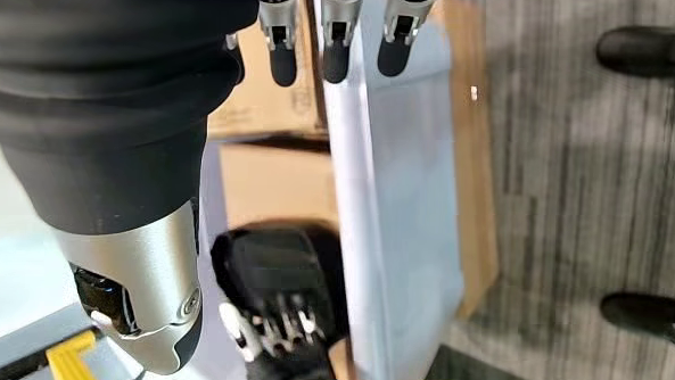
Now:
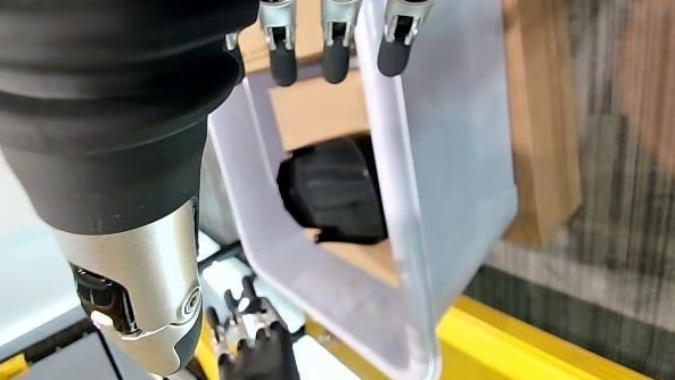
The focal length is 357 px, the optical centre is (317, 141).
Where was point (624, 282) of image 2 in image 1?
[535, 351]
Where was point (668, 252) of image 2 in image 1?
[572, 324]
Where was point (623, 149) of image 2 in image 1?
[533, 227]
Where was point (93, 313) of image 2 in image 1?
on the gripper
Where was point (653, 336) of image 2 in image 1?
out of view
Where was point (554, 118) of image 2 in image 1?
[478, 197]
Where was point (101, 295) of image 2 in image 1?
on the gripper
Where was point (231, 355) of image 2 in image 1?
out of view
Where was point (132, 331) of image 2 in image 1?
on the gripper
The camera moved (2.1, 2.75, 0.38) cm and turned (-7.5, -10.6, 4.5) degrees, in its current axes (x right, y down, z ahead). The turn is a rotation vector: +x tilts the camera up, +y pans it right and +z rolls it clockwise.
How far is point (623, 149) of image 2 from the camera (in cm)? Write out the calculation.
Match in image 1: (533, 227)
Lens distortion: small
Corrected for the turn = (533, 227) rotated by (7.5, 10.6, -4.5) degrees = (635, 166)
Parallax in y = 166 - 149 = 17 px
Pixels from centre = 166 - 141 = 25 px
Depth = (focal length * move down - pixels from centre * move ahead) / parallax = (357 * 2.75 - 25 * 0.38) / 17 = (981.75 - 9.5) / 17 = 972.25 / 17 = 57.2 cm
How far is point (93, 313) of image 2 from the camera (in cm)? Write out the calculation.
Match in image 1: it moves with the camera, so can't triangulate
Estimated depth ~ 9.2 cm
